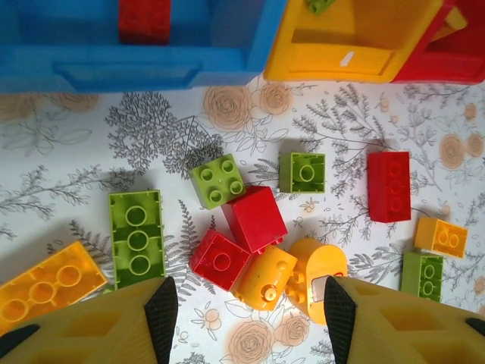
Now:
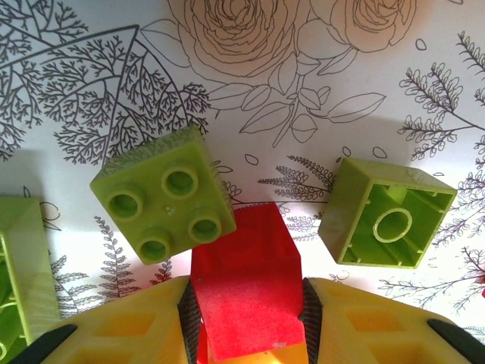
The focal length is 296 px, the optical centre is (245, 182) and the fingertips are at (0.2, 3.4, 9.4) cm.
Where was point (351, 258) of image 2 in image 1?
[295, 189]
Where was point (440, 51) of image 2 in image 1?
[302, 111]
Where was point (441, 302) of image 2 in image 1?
[355, 231]
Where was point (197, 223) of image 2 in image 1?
[233, 184]
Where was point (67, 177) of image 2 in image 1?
[166, 181]
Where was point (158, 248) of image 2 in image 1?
[218, 195]
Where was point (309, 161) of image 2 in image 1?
[266, 160]
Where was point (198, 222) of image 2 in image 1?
[234, 183]
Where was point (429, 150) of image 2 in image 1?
[314, 149]
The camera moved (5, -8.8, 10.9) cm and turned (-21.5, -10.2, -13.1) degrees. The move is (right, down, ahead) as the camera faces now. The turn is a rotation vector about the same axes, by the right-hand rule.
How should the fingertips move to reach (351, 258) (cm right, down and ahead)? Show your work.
Match in image 1: (295, 189)
Lens distortion: small
With the camera's turn undone = (295, 189) rotated by (21.5, 10.2, 13.1) degrees = (367, 91)
Shift in y = 91 - 258 = -167 px
Pixels from centre = 91 - 182 = -91 px
Depth = (focal length · move down - pixels from centre · move ahead) / shift = (296 · (-8.8) - (-91) · 10.9) / (-167) = (-2604.8 - (-991.9)) / (-167) = -1612.9 / (-167) = 9.7 cm
Right of the camera = (x - centre x) · depth / focal length = (351 - 245) · 9.7 / 296 = 3.5 cm
Down from the camera = (y - centre y) · depth / focal length = (258 - 182) · 9.7 / 296 = 2.5 cm
Offset = (right, down, depth) - fingertips = (3.5, 2.5, 9.7) - (0.2, 3.4, 9.4) = (3.3, -0.9, 0.3) cm
Between the fingers? maybe
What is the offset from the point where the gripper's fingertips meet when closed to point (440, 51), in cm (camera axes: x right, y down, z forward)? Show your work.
Match in image 1: (302, 111)
Lens distortion: small
With the camera's turn undone = (302, 111) rotated by (21.5, 10.2, 13.1) degrees = (409, -7)
Shift in y = -7 - 51 = -58 px
Pixels from centre = -7 - 182 = -189 px
Depth = (focal length · move down - pixels from centre · move ahead) / shift = (296 · (-8.8) - (-189) · 10.9) / (-58) = (-2604.8 - (-2060.1)) / (-58) = -544.7 / (-58) = 9.4 cm
Right of the camera = (x - centre x) · depth / focal length = (440 - 245) · 9.4 / 296 = 6.2 cm
Down from the camera = (y - centre y) · depth / focal length = (51 - 182) · 9.4 / 296 = -4.2 cm
Offset = (right, down, depth) - fingertips = (6.2, -4.2, 9.4) - (0.2, 3.4, 9.4) = (6.0, -7.6, 0.0) cm
Between the fingers? no
